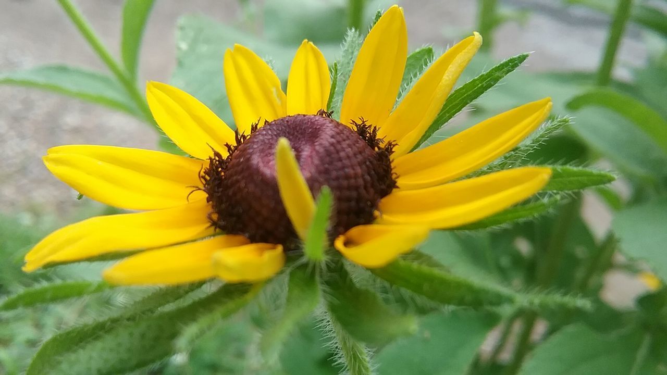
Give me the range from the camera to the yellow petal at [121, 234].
7.6 centimeters
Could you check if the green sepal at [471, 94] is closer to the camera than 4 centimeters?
no
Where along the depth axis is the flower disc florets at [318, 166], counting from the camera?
8.4 centimeters
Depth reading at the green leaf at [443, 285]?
7.2 centimeters
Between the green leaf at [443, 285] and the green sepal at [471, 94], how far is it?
2.3 centimeters
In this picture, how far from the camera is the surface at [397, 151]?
8.8 centimeters
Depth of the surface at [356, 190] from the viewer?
8.4 centimeters
